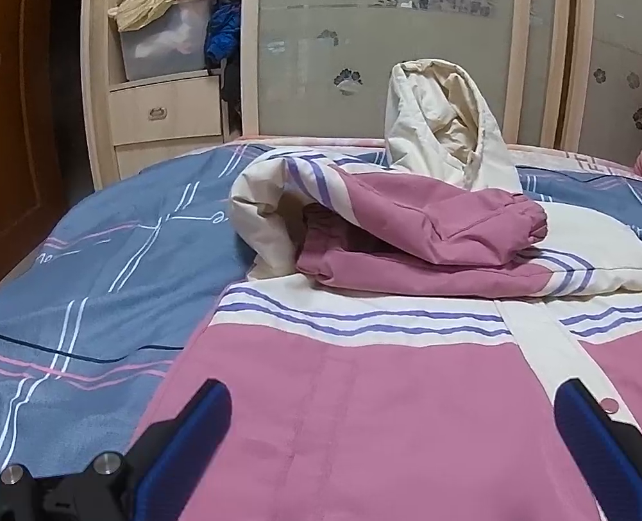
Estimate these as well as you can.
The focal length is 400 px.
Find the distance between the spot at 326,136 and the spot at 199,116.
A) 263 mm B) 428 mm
B

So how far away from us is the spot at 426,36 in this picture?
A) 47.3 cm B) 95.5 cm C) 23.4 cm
B

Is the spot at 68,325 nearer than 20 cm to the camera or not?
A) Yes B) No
B

